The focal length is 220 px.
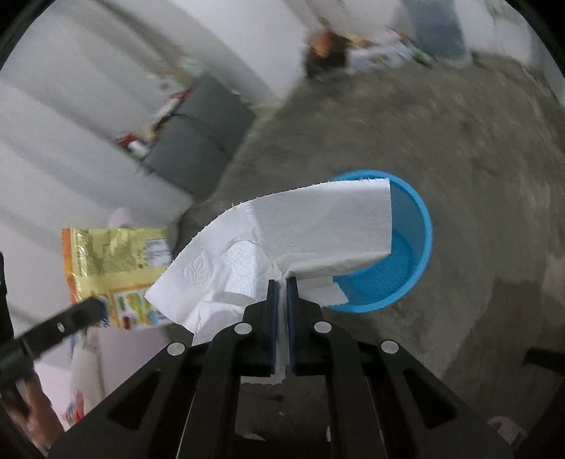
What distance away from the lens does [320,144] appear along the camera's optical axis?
0.761 metres

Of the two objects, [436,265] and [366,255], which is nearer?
[366,255]

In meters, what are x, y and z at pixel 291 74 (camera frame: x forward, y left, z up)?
(1.012, -0.067, 0.922)

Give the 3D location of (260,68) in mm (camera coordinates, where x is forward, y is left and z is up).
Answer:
(889, 102, 857)

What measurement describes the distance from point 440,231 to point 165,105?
1367 mm

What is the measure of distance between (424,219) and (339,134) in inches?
22.31

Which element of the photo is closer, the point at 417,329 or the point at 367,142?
the point at 417,329

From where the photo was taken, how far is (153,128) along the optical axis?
0.890m

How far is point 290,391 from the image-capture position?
1.650 feet

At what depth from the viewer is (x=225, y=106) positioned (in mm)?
958

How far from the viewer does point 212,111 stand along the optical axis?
0.919m

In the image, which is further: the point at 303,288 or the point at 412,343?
the point at 412,343

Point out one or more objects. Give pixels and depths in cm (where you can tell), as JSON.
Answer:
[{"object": "tissue", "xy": [300, 233], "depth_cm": 12.5}, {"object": "bin", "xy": [420, 226], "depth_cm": 29.1}, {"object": "wrapper", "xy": [117, 261]}]

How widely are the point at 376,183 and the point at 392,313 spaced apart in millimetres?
438

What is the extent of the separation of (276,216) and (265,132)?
3.368 feet

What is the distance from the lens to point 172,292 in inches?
6.21

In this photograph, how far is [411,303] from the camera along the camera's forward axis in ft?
1.363

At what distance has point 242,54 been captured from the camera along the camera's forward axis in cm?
79.4
